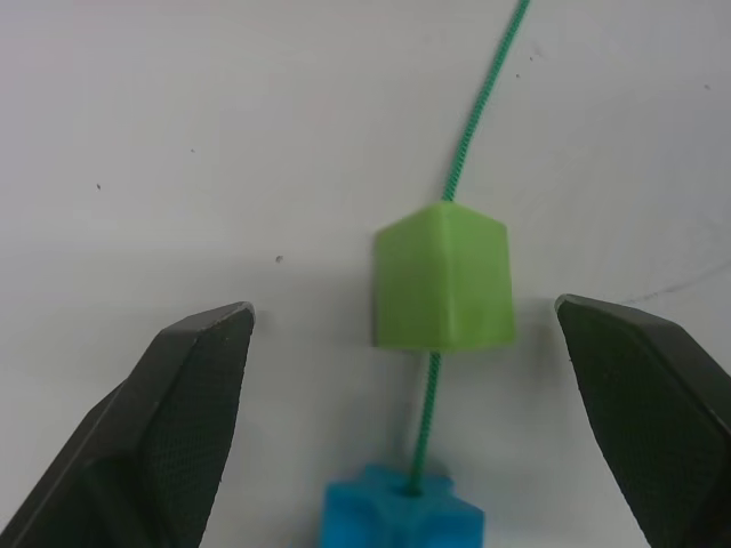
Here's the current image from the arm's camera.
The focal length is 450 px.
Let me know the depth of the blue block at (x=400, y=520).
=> Close to 8.2 cm.
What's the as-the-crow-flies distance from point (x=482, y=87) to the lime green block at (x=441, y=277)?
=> It comes to 5.6 cm.
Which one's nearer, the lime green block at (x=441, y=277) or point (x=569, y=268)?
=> It's the lime green block at (x=441, y=277).
